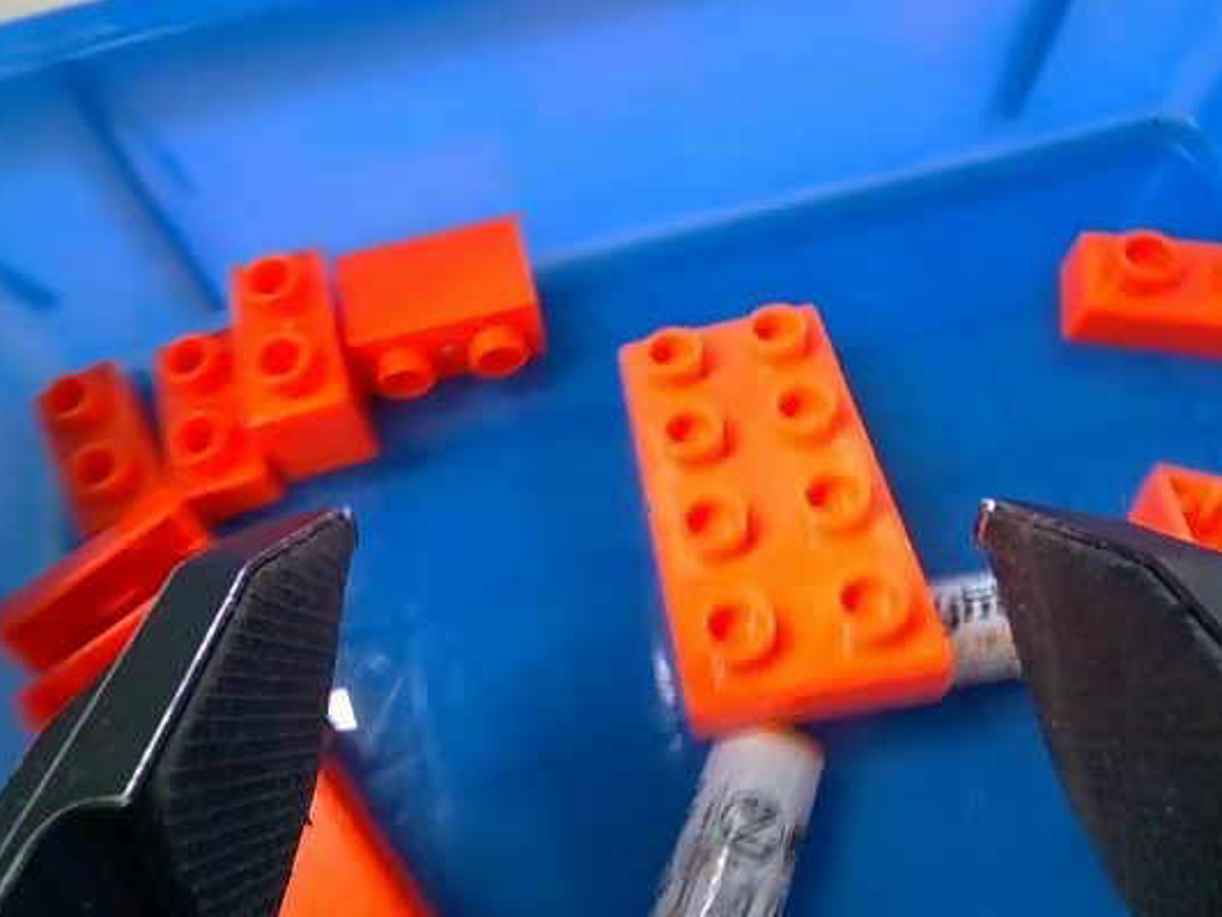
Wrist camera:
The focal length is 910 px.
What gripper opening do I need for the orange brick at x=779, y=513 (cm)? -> 3.4 cm.
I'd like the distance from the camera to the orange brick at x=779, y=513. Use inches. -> 5.1 in.
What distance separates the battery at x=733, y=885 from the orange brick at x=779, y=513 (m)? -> 0.050 m.
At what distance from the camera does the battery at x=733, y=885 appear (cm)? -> 11.1 cm.
